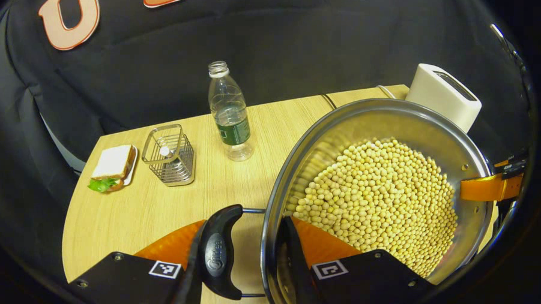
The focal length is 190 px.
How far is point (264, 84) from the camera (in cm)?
54.4
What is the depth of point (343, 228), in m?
0.140
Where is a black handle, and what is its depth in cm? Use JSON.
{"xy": [217, 248], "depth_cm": 9.3}
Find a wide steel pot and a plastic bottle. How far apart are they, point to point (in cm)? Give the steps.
Wide steel pot: at (379, 118), depth: about 18.0 cm
Plastic bottle: at (224, 92), depth: about 27.4 cm
Gap across the image: about 18.9 cm
Depth gap = 27.4 - 18.0 = 9.4 cm
Straight-line distance = sqrt(gap across the image^2 + depth gap^2) = sqrt(18.9^2 + 9.4^2) = 21.1 cm
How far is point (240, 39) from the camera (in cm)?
44.8
